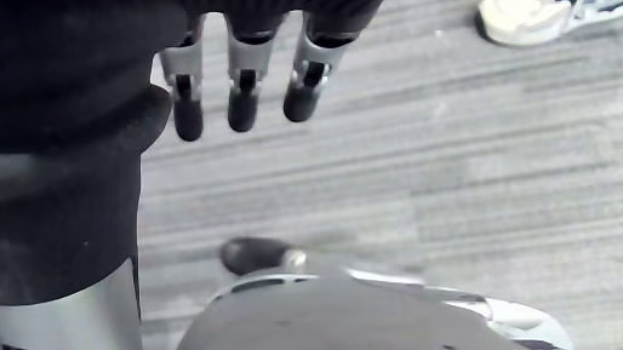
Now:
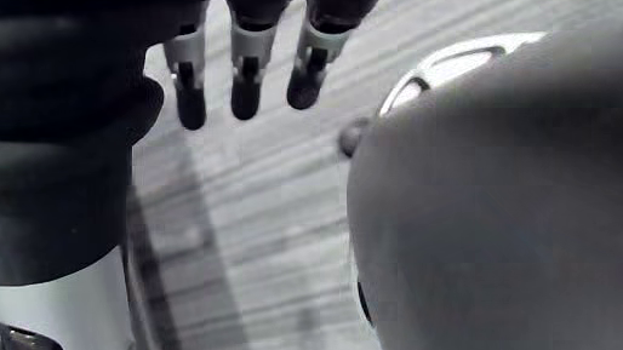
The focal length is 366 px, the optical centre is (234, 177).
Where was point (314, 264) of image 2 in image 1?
out of view
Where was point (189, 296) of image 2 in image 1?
out of view
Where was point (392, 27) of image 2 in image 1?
[280, 140]
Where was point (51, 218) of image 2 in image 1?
on the gripper
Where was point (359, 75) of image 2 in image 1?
[248, 176]
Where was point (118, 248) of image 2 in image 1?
on the gripper
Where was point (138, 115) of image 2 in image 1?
on the gripper
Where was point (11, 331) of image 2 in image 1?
on the gripper
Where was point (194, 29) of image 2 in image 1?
on the gripper
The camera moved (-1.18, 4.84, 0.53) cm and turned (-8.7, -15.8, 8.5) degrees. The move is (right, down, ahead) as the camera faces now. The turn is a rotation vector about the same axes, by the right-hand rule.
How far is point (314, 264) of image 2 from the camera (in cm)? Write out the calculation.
In image 1: out of view, so can't triangulate
Depth by eye ≈ 58.7 cm
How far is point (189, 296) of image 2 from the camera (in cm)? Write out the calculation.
In image 1: out of view, so can't triangulate
Depth by eye ≈ 69.6 cm
